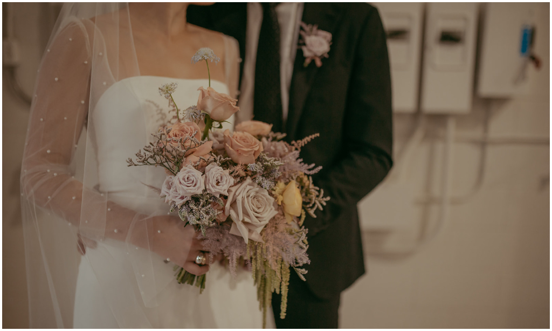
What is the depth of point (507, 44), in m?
1.32
